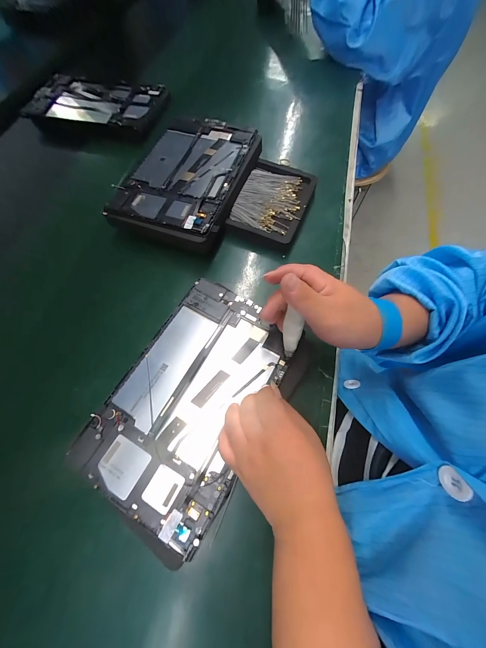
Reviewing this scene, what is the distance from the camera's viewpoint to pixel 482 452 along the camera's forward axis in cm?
15.7

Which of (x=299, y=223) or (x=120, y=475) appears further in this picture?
(x=299, y=223)

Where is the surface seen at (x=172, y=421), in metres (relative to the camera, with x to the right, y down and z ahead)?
(-0.070, 0.098, 0.250)

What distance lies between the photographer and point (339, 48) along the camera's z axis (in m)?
0.57

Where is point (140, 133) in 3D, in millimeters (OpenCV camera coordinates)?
(-190, -355, 462)

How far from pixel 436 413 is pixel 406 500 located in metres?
0.07

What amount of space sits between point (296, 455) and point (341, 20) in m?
0.85

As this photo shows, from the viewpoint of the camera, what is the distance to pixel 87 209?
0.52 m

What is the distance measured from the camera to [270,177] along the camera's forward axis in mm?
407

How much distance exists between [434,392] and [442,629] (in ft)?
0.47

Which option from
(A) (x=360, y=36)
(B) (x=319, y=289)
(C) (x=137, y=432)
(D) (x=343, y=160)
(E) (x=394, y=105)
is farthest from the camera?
(E) (x=394, y=105)

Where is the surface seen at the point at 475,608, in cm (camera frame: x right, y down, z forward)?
(11.8, 14.4, 12.6)

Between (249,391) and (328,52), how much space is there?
81.4cm

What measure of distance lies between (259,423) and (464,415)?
151 mm

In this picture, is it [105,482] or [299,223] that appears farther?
[299,223]

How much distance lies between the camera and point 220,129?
409 millimetres

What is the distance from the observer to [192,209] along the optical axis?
0.34m

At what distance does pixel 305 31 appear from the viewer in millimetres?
603

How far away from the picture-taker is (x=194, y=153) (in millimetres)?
387

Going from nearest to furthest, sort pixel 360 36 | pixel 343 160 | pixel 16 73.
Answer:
pixel 343 160 < pixel 360 36 < pixel 16 73

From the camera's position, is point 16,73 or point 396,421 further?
point 16,73

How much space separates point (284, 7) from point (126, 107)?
70.9 centimetres

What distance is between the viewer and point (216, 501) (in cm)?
22.4
